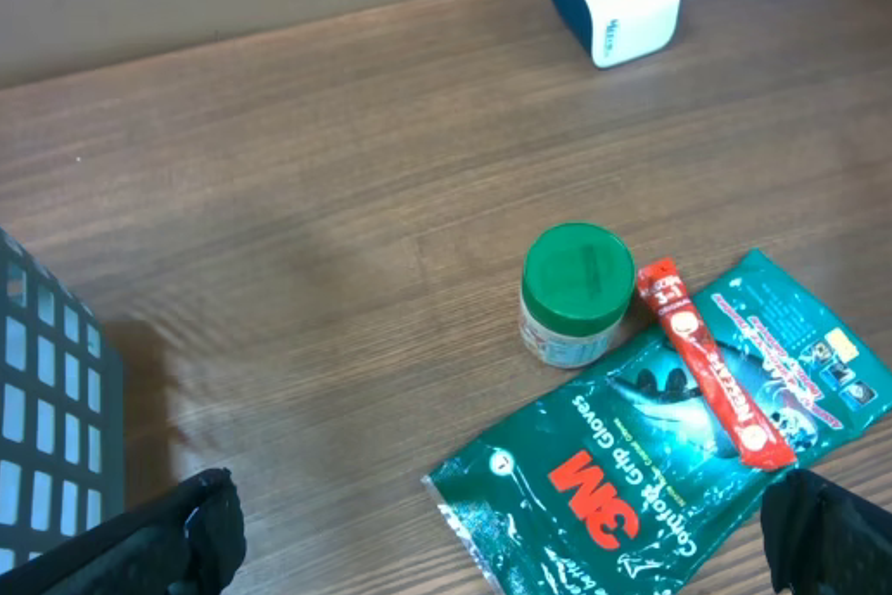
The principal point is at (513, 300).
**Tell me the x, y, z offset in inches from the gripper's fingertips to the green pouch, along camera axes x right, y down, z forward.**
(2.0, 3.2, 9.4)

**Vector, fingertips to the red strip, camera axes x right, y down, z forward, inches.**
(6.1, 2.2, 9.8)

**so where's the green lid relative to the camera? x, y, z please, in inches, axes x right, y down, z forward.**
(1.5, -0.6, 12.8)

